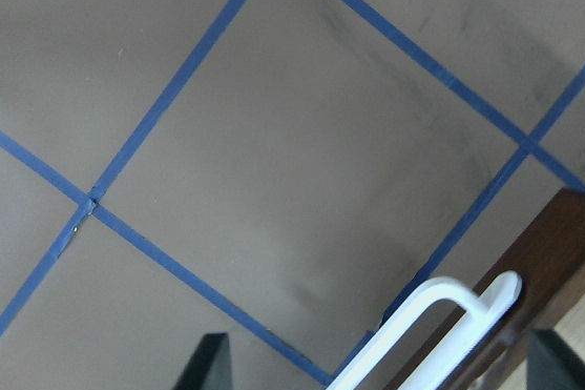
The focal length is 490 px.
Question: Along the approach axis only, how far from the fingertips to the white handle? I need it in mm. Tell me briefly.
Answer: Roughly 73 mm.

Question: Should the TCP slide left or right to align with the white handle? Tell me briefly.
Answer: My answer: right.

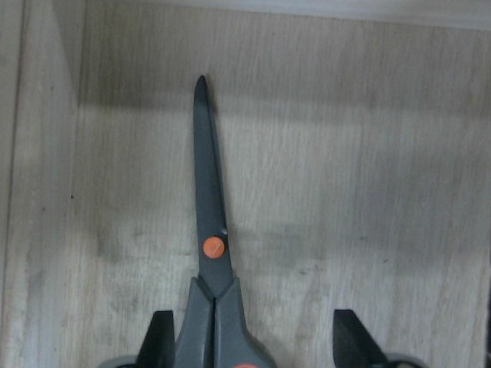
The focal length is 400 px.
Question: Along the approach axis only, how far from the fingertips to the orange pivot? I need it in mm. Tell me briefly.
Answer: Roughly 29 mm.

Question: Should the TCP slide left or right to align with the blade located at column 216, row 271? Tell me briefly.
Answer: My answer: left.

